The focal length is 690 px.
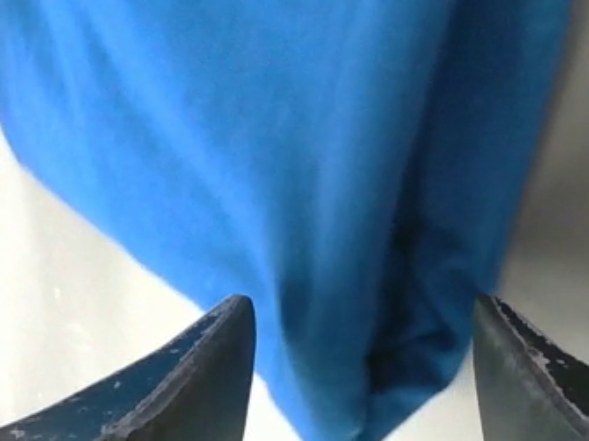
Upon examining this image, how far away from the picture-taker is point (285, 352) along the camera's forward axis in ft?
0.54

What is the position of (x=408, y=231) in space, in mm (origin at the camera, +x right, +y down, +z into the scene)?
(26, 2, 154)

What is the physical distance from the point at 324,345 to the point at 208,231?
0.05 m

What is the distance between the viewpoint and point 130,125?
207 millimetres

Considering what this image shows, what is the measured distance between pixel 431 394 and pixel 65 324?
24.6 cm

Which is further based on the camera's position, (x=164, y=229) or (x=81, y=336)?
(x=81, y=336)

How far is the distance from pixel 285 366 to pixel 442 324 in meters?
0.04

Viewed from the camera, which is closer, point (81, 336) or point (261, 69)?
point (261, 69)

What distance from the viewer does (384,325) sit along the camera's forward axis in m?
0.16

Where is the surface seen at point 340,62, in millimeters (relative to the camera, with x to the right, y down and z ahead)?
(10, -33, 145)

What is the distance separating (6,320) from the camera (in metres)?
0.43

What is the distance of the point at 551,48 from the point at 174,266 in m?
0.12

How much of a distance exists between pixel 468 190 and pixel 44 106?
163mm

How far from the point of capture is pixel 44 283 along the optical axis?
36.5 cm

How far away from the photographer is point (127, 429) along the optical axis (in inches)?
3.20

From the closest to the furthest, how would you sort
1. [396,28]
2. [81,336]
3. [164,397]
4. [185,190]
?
1. [164,397]
2. [396,28]
3. [185,190]
4. [81,336]

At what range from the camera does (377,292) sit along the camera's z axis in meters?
0.15

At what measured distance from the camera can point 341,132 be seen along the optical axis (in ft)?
0.47

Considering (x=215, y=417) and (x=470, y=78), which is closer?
(x=215, y=417)

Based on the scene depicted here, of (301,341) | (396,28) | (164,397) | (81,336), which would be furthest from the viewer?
(81,336)

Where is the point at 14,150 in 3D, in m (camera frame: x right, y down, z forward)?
(-0.107, -0.027, 0.279)

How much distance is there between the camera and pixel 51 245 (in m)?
0.35
